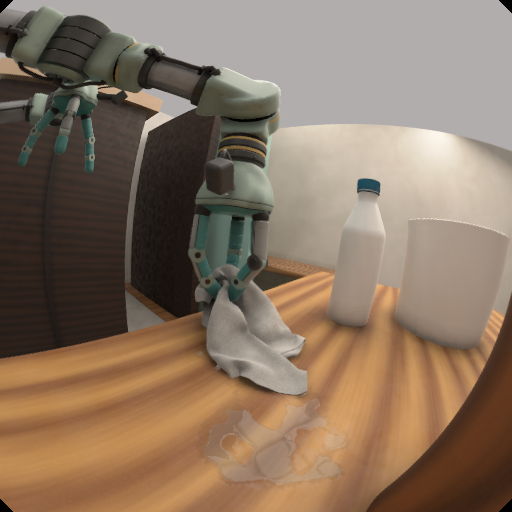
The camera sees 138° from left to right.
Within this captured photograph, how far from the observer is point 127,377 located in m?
0.14

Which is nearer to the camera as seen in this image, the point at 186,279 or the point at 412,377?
the point at 412,377

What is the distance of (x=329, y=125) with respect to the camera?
6.466 ft

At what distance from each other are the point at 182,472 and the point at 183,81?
353 millimetres

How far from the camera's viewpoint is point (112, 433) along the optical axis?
0.08 meters

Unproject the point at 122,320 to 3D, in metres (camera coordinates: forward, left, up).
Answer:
(1.220, 0.919, -0.444)

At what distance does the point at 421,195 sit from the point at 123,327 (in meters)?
2.72

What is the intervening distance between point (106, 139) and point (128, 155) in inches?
7.34

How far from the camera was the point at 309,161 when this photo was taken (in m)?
2.15

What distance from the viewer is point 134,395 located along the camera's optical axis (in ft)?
0.40

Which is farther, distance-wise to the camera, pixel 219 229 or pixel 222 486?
pixel 219 229

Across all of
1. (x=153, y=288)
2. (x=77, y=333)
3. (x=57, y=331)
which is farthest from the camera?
(x=153, y=288)

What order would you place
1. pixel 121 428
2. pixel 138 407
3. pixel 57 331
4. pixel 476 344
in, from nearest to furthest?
pixel 121 428 → pixel 138 407 → pixel 476 344 → pixel 57 331

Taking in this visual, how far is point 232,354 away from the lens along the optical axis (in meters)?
0.20

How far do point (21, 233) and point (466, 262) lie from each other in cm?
157.0

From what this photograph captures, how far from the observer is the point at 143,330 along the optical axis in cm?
22.1

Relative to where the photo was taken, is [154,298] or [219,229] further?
[154,298]

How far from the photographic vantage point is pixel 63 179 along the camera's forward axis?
756mm

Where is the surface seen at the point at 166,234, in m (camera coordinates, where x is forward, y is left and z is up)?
(1.851, 0.831, 0.200)

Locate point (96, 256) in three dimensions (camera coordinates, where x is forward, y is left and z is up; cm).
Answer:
(102.2, 95.1, -0.3)

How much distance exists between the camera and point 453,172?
1.29 meters

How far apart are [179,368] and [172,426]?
69 millimetres

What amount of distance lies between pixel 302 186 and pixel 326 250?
2.447 feet
